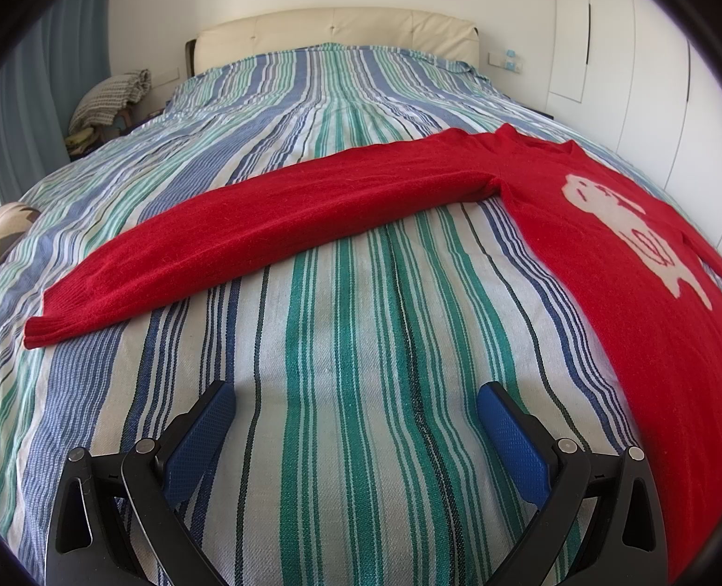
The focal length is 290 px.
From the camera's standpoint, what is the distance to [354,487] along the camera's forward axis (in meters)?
0.065

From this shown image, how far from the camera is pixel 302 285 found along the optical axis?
0.116 meters

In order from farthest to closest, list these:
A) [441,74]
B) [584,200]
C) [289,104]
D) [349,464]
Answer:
[441,74] → [289,104] → [584,200] → [349,464]

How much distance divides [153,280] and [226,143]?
0.256 m

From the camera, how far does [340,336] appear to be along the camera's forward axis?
0.100 meters

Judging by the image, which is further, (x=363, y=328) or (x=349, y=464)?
(x=363, y=328)

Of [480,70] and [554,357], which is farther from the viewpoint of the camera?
[480,70]

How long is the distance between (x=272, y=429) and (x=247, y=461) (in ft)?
0.042

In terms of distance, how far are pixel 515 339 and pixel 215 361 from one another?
0.115 metres

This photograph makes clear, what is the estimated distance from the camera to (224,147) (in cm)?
26.5

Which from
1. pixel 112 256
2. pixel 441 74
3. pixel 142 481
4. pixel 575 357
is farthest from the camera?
pixel 441 74

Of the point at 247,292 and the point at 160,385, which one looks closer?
the point at 160,385

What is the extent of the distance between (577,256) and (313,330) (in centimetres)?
15.6

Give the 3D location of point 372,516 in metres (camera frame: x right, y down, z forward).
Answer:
(0.003, 0.059, 0.059)

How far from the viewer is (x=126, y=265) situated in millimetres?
115

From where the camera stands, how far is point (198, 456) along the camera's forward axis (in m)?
0.056

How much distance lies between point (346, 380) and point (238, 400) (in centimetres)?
3.6

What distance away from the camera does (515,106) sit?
2.456 feet

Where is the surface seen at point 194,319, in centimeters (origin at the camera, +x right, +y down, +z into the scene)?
(-6.8, 1.0, 10.4)

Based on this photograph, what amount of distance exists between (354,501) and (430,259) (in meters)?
0.106

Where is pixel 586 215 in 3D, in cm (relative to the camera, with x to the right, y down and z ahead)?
(18.5, -6.6, 17.5)

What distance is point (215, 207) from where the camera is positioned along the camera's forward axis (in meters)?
0.147

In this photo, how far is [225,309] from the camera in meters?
0.108
